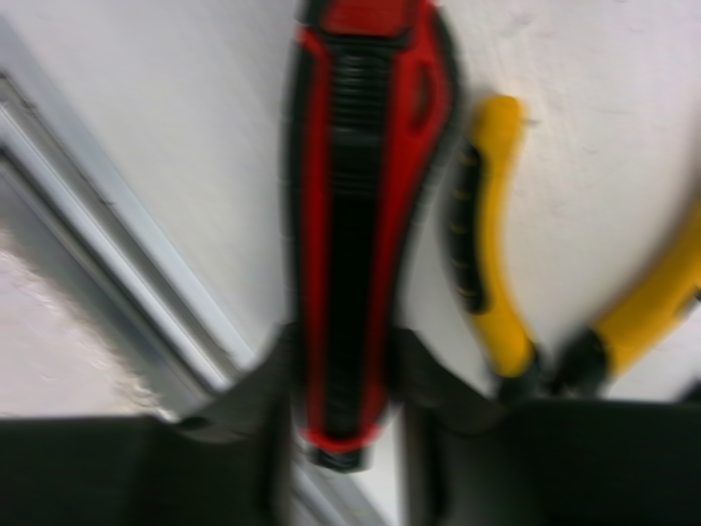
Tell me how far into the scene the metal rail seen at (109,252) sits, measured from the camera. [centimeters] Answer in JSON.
{"estimate_cm": 13.9}
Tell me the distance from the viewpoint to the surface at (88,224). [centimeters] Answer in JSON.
{"estimate_cm": 13.5}
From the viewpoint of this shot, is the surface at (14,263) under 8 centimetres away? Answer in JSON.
{"estimate": false}
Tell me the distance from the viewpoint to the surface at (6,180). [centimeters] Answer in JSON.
{"estimate_cm": 12.8}
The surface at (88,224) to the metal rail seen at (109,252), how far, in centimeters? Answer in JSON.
{"estimate_cm": 1.0}
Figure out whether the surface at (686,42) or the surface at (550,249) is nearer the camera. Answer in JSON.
{"estimate": "surface at (686,42)"}
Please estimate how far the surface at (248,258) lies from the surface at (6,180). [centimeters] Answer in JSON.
{"estimate_cm": 7.0}
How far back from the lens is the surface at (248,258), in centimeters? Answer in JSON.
{"estimate_cm": 13.7}
